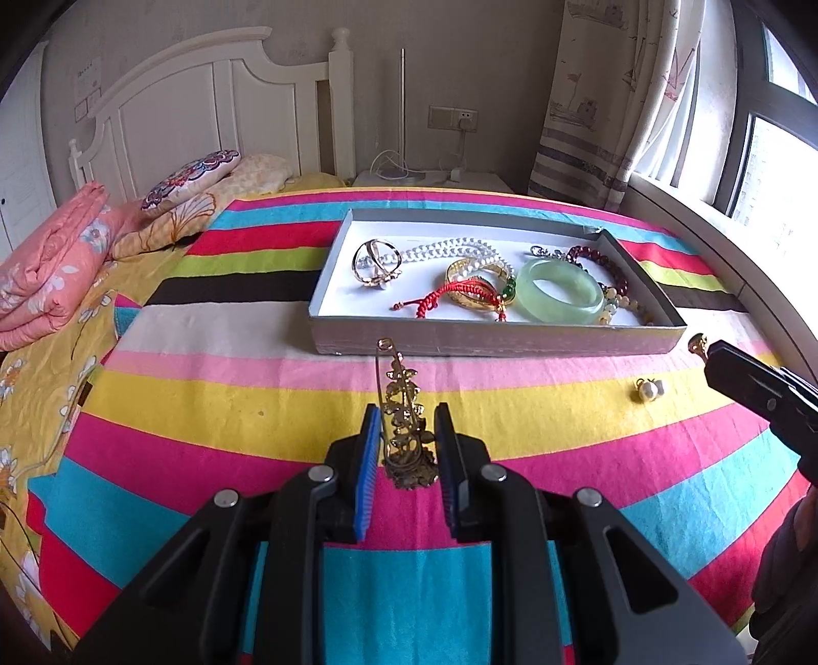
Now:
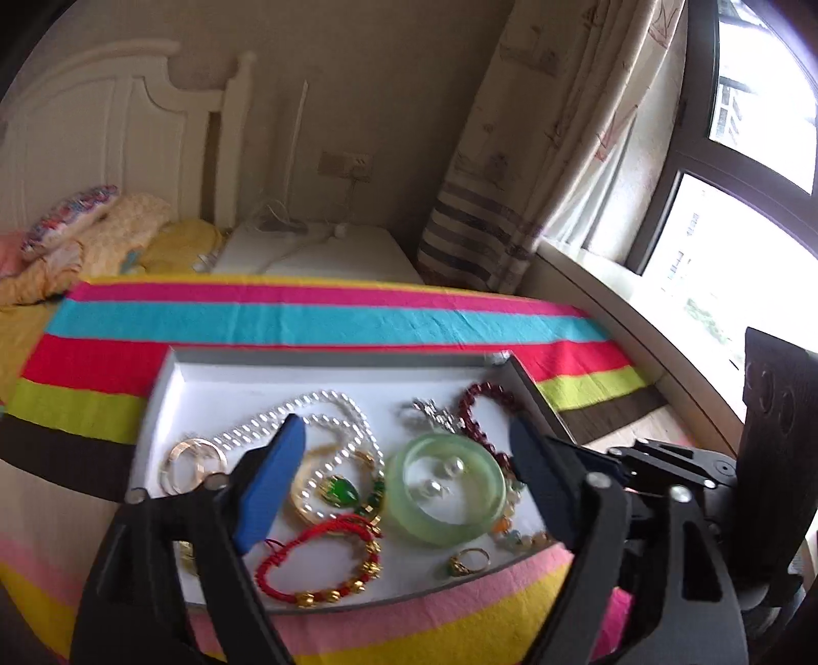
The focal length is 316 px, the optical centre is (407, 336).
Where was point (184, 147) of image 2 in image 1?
[297, 112]
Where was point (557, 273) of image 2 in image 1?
[649, 202]
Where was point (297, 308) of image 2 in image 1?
[437, 203]
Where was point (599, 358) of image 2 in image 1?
[684, 263]
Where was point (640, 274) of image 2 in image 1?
[729, 216]
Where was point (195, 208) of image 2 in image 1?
[315, 163]
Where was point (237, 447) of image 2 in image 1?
[403, 262]
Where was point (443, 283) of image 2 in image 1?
hidden
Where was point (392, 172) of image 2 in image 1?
[495, 123]
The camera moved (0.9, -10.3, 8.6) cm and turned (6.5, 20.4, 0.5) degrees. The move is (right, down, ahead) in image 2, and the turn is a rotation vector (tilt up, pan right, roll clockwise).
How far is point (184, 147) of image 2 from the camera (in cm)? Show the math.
In image 1: (297, 112)
Lens distortion: too large to triangulate
Depth: about 64.6 cm
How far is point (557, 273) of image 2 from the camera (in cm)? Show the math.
In image 1: (649, 202)
Lens distortion: too large to triangulate
Depth: about 60.4 cm
